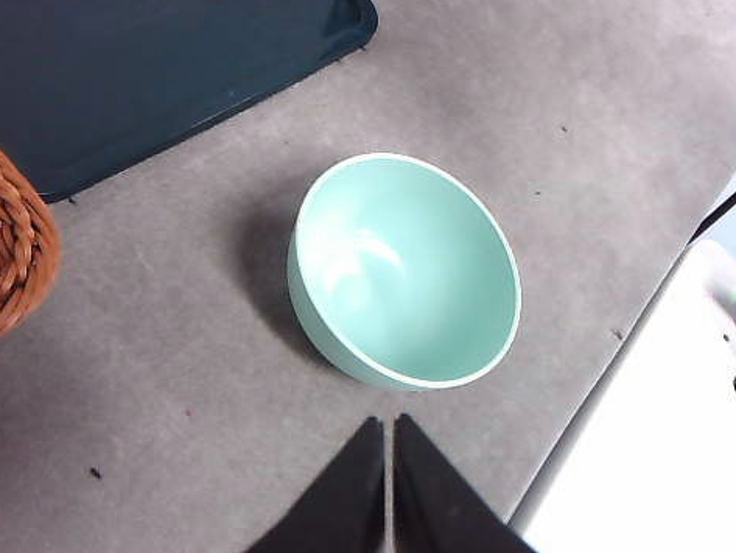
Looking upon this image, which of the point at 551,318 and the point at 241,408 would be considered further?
the point at 551,318

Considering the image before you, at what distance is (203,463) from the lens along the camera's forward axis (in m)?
0.306

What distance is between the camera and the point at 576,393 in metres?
0.417

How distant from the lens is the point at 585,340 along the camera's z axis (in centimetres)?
43.9

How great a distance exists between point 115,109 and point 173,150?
0.033m

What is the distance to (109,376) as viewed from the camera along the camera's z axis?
30.3 centimetres

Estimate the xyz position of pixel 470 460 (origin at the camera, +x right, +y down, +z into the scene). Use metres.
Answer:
(0.053, 0.095, 0.367)

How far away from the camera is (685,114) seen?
605 millimetres

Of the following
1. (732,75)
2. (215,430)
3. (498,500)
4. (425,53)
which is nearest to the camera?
(215,430)

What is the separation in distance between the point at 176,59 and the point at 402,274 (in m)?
0.168

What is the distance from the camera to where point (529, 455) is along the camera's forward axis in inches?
15.14

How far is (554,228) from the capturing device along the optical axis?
1.536 ft

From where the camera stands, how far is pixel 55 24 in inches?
14.06

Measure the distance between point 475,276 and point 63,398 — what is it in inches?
8.06

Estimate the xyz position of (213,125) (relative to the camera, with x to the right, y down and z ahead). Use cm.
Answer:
(-8.2, -8.1, 37.9)

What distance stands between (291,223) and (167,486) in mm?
147

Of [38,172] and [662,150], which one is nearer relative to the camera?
[38,172]

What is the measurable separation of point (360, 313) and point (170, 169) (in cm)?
12.1

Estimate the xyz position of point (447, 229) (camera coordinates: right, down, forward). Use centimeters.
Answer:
(4.3, -2.5, 37.9)

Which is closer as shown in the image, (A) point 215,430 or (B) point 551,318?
(A) point 215,430

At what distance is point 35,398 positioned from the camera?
28.7cm

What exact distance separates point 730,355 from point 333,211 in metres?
0.319

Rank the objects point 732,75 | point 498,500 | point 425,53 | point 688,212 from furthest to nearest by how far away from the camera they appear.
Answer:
point 732,75, point 688,212, point 425,53, point 498,500
